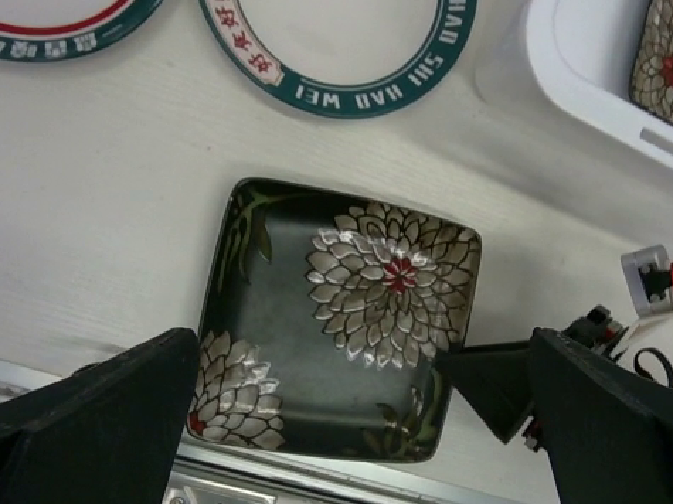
[request] Depth of the black plate at (337, 312) from the viewer?
[reply] approximately 40.6 centimetres
[request] Given the point at (75, 298) and the point at (587, 220), return the one farther from the camera.
[reply] the point at (587, 220)
[request] The black plate at (337, 312) from the point at (44, 105), distance?
[reply] approximately 23.8 centimetres
[request] How far away from the viewer does the point at (44, 105) sit?
[reply] approximately 37.9 centimetres
[request] how far the point at (47, 237) from the point at (138, 179)
[reply] approximately 7.0 centimetres
[request] What's the spatial distance between the point at (587, 220) and the point at (75, 298)?
[reply] approximately 39.8 centimetres
